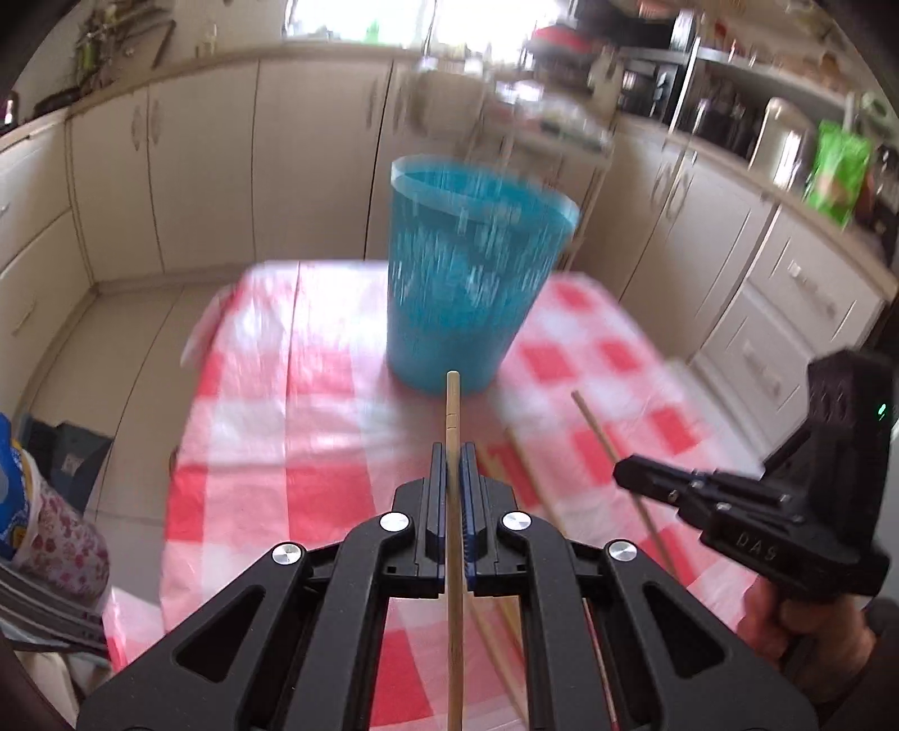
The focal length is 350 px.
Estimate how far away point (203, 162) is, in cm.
68.6
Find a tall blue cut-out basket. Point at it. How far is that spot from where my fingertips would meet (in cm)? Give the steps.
Where the fingertips would meet: pixel (446, 456), depth ≈ 13.1 cm
Tall blue cut-out basket: pixel (478, 239), depth ≈ 17.8 cm
Ahead = object depth - fingertip depth = 17.8 - 13.1 = 4.7 cm
Right of the fingertips ≈ 1.7 cm
Down from the fingertips ≈ -10.3 cm
Distance = √(ahead² + right² + down²) = √(4.7² + 1.7² + (-10.3)²) = 11.4 cm
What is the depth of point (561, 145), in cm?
67.9
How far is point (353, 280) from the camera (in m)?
0.374
